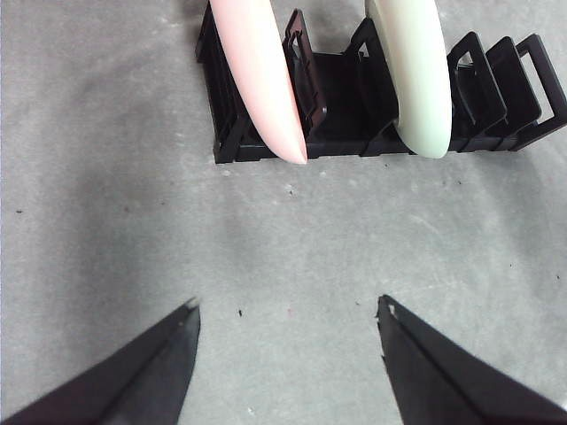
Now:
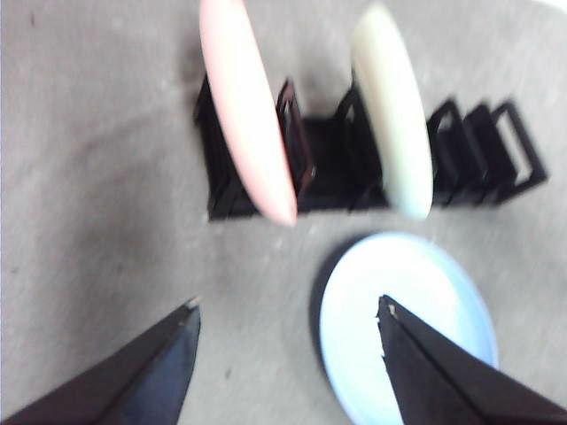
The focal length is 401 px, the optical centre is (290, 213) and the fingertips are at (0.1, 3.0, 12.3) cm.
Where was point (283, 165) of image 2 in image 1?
[292, 103]
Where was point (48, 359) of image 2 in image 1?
[59, 298]
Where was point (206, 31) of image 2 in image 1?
out of view
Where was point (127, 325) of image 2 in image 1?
[136, 266]
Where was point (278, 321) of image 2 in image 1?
[290, 264]
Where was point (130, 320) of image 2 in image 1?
[140, 261]
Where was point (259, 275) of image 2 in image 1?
[269, 218]
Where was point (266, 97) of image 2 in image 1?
[272, 32]
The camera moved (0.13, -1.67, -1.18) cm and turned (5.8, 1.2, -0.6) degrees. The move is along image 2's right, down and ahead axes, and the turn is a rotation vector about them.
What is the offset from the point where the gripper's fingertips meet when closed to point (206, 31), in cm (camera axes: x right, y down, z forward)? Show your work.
In image 1: out of view, so can't triangulate
Depth by eye ≈ 27.2 cm
Right of the camera = (x − centre x) × depth / focal length = (206 − 290) × 27.2 / 401 = -5.7 cm
Down from the camera = (y − centre y) × depth / focal length = (31 − 213) × 27.2 / 401 = -12.3 cm
From the fingertips = (right, down, depth) − fingertips = (-5.7, -12.3, 27.2) − (0.1, 3.0, 12.3) = (-5.8, -15.3, 14.9) cm
Between the fingers? no
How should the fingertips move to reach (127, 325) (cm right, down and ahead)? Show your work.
In image 1: (136, 266)
Lens distortion: small
Corrected for the turn = (136, 266) rotated by (-5.8, -1.2, 0.6) degrees = (123, 307)
Shift in y = 307 − 325 = -18 px
Pixels from centre = 307 − 213 = 94 px
Depth = (focal length × move down − pixels from centre × move ahead) / shift = (401 × (-1.67) − 94 × (-1.18)) / (-18) = (-669.67 − (-110.92)) / (-18) = -558.75 / (-18) = 31.0 cm
Right of the camera ≈ -12.5 cm
Down from the camera ≈ 8.6 cm
From the fingertips = (right, down, depth) − fingertips = (-12.5, 8.6, 31.0) − (0.1, 3.0, 12.3) = (-12.6, 5.6, 18.7) cm
Between the fingers? no
